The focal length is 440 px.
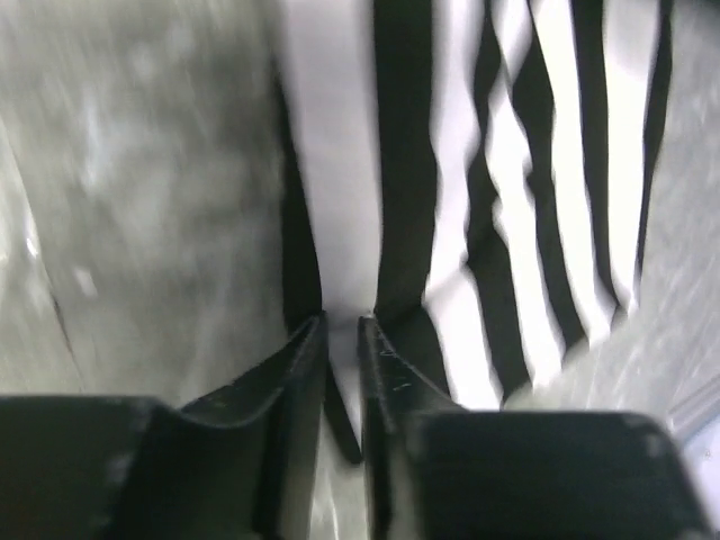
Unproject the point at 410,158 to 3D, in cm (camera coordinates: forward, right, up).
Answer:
(15.9, 1.9, 4.1)

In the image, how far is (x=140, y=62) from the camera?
0.105 m

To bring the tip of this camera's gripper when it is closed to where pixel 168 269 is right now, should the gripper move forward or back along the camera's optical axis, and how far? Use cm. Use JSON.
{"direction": "back", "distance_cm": 2.4}

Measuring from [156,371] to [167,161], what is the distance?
2.50 inches

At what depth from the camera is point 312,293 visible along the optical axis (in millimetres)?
157

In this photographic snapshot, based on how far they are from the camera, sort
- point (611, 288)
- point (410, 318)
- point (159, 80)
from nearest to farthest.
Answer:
1. point (159, 80)
2. point (410, 318)
3. point (611, 288)

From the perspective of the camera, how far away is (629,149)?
0.767ft

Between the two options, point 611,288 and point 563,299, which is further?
point 611,288

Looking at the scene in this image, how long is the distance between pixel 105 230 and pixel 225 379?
56mm

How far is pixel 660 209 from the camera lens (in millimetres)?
276

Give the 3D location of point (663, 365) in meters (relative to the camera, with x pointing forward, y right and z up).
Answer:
(0.377, 0.264, -0.080)

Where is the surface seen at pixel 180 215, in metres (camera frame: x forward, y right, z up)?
(0.122, -0.050, 0.016)

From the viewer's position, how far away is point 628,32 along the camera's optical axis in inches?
7.80

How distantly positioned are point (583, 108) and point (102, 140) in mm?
196

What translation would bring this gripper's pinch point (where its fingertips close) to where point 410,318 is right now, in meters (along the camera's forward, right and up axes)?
(0.035, 0.028, -0.002)

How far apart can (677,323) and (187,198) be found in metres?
0.398

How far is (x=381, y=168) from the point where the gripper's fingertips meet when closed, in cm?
5.7

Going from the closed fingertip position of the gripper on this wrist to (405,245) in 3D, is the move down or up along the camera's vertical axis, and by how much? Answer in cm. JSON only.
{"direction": "up", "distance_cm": 2.8}

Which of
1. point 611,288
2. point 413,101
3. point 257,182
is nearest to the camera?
point 257,182

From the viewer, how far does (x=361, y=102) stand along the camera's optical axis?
0.143 meters

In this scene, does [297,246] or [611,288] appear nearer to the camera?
[297,246]

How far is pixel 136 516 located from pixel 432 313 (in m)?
0.157

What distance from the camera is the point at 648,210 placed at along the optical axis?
266 millimetres

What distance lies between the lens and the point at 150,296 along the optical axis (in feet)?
0.411

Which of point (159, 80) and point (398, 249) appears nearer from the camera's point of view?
point (159, 80)

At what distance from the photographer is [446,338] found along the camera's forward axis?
201 mm

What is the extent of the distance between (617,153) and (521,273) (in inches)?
3.35
